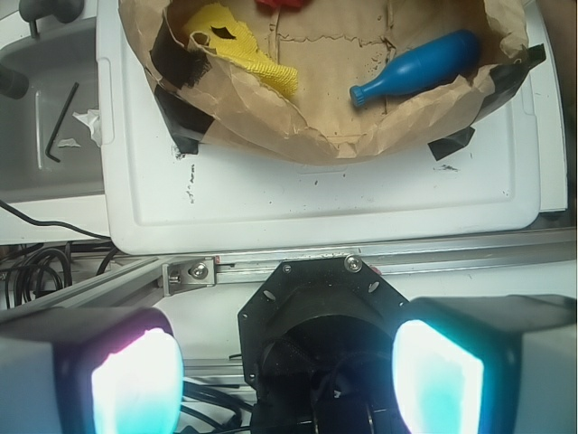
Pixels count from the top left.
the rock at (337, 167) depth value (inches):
not found
